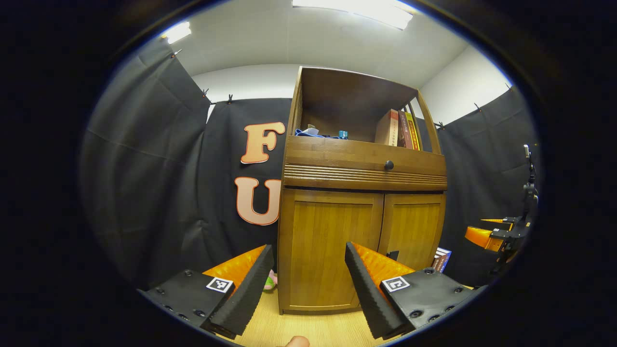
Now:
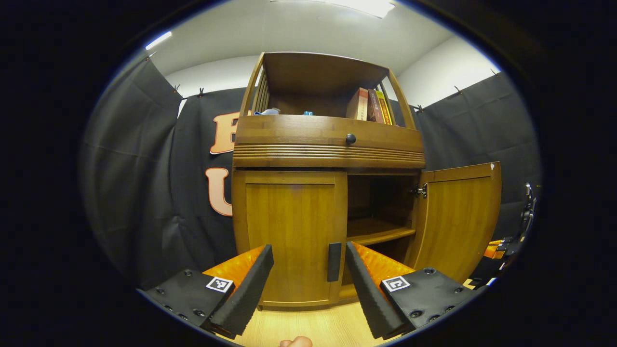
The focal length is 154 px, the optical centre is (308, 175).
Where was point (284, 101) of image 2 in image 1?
[316, 117]
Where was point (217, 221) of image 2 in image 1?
[242, 228]
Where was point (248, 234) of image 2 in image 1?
[292, 246]
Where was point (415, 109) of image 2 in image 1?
[437, 126]
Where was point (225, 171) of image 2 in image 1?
[256, 182]
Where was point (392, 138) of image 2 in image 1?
[422, 163]
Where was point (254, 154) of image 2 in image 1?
[304, 174]
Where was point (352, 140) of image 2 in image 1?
[390, 167]
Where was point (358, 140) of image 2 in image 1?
[395, 166]
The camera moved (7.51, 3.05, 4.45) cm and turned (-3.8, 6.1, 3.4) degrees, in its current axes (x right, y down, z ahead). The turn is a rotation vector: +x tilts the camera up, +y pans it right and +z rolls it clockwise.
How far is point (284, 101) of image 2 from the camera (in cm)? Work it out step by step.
Same point in image 1: (316, 117)
Lens distortion: too large to triangulate
Estimated depth ≈ 79.9 cm
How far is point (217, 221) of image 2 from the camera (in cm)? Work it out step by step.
Same point in image 1: (242, 228)
Lens distortion: too large to triangulate
Estimated depth ≈ 79.2 cm
